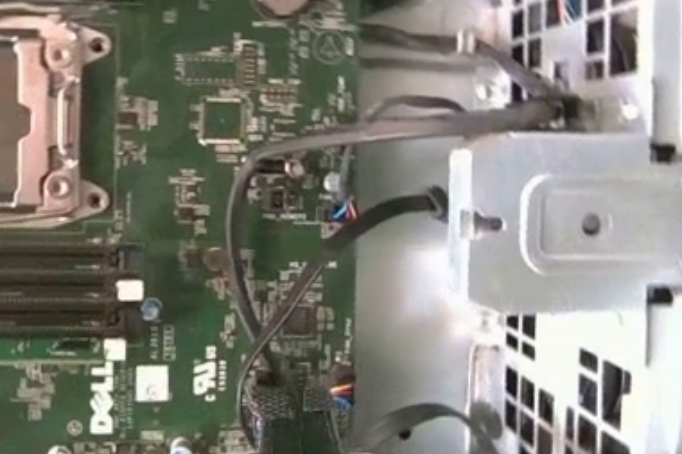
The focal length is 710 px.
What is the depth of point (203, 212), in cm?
26.0
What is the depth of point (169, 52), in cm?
25.8
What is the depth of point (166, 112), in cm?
25.8
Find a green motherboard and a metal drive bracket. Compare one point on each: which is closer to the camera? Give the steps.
Green motherboard: pixel (209, 9), depth ≈ 26.0 cm
Metal drive bracket: pixel (568, 223), depth ≈ 18.9 cm
Comparison: 18.9 < 26.0
Answer: metal drive bracket
